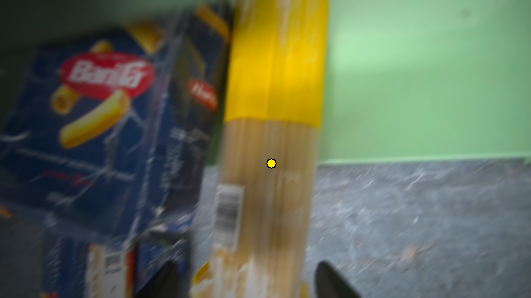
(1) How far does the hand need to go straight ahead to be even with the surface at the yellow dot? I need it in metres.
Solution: 0.056
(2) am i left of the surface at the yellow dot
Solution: yes
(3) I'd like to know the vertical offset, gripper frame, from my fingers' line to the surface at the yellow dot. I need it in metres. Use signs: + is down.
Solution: -0.023
